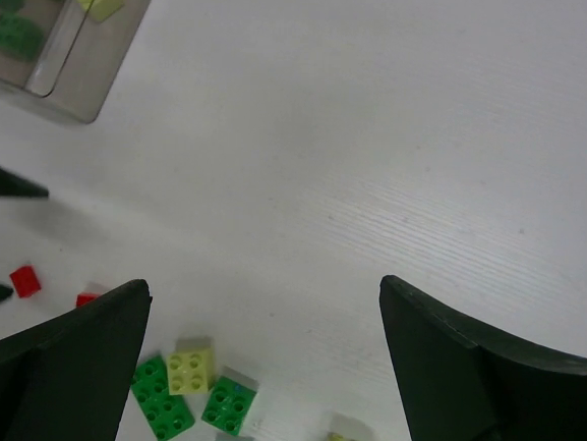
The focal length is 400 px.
Suppose the picture is reflected across a vertical line. Would the small green brick at (168, 415) then sit to the left or right of the tiny red brick at (25, 281)?
(a) left (b) right
a
Pulling the tiny red brick at (25, 281) toward the side edge of the photo it's closest to: right or left?
(a) right (b) left
b
If this photo were printed on thin paper and viewed from the back against a light, which side would the small green brick at (168, 415) be on, right or left?
(a) left (b) right
b
